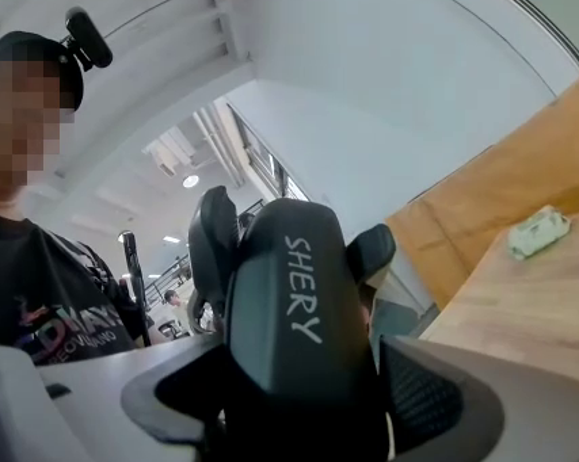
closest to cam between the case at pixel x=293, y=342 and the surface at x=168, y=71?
the case at pixel x=293, y=342

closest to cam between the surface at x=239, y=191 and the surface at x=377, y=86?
the surface at x=377, y=86

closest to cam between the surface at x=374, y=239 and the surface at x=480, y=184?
the surface at x=374, y=239

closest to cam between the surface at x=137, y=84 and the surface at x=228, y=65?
the surface at x=137, y=84

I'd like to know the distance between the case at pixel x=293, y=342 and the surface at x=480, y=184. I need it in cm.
81.6 cm

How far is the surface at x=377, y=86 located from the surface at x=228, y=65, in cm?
133.2 cm

